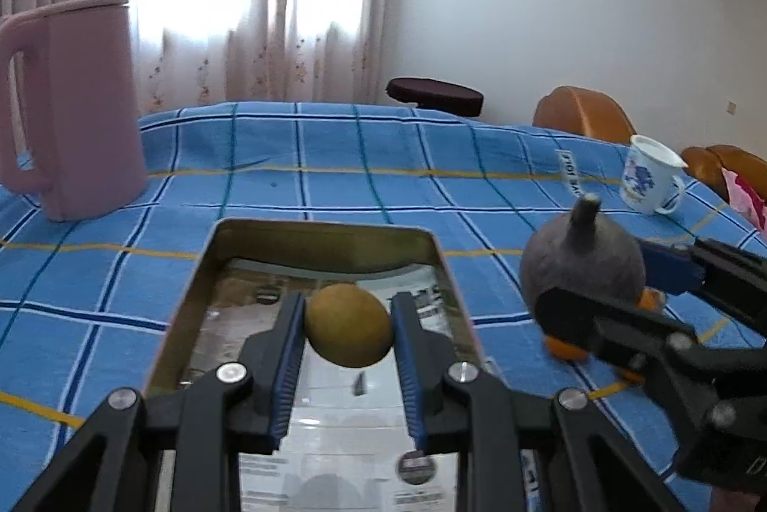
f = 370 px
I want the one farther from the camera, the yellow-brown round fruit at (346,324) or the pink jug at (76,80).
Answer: The more distant is the pink jug.
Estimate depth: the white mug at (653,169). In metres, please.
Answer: About 0.386 metres.
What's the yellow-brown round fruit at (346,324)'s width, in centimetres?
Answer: About 2.4 centimetres.
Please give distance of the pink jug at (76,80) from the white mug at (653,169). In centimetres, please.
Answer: Approximately 69.8 centimetres.
